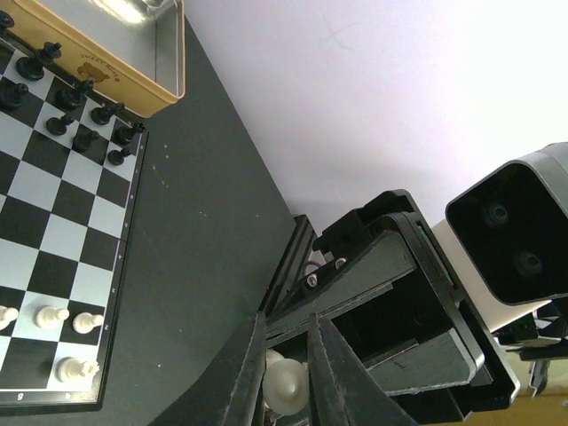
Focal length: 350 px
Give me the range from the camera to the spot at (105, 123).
About 33.9 cm.
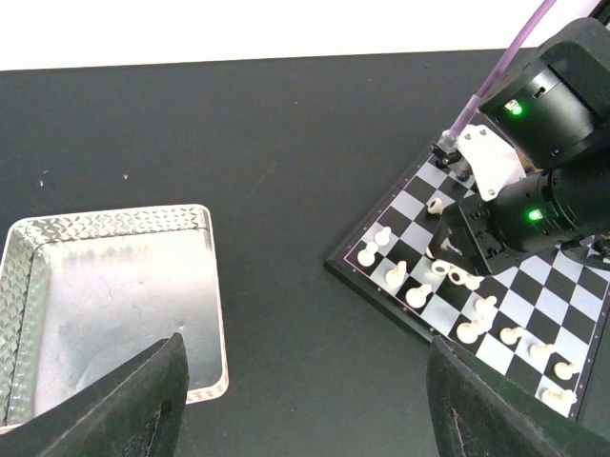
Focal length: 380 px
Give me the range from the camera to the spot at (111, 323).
About 33.7 cm.
